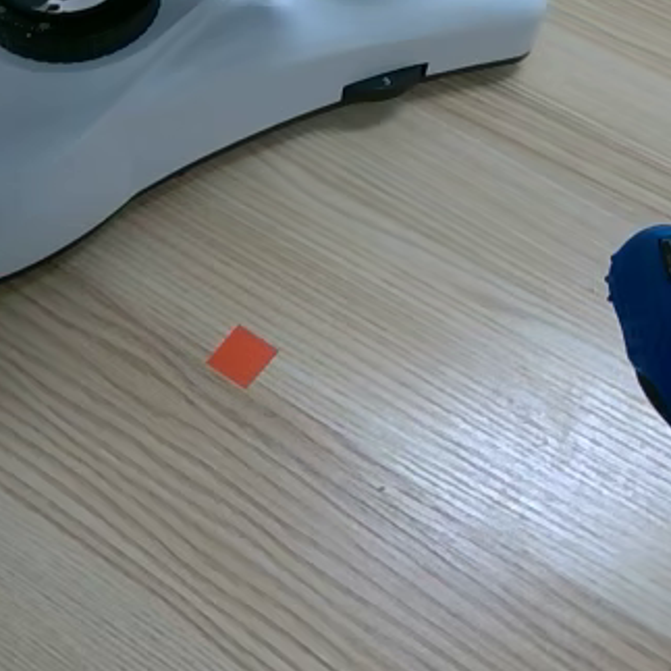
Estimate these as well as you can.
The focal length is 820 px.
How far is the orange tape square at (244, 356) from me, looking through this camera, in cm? 31.1
